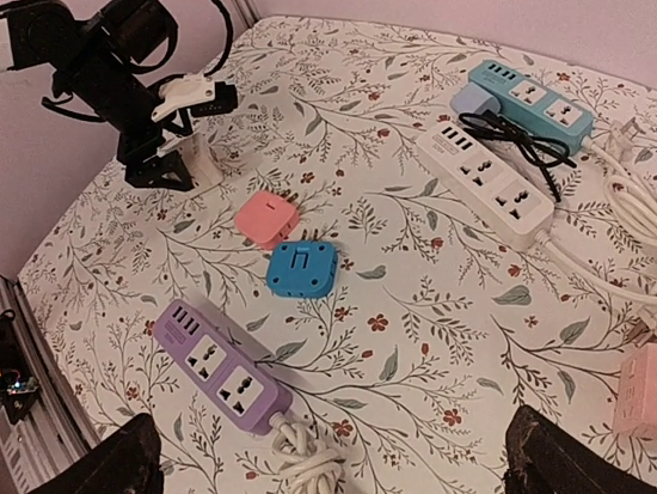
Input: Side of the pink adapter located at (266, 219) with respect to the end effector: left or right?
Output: Left.
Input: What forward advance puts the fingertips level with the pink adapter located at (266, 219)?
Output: Around 0.334m.
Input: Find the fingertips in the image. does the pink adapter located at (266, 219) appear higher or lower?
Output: Higher.
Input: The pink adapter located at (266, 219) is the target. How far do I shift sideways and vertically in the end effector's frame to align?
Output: Left: 0.064m and down: 0.084m.
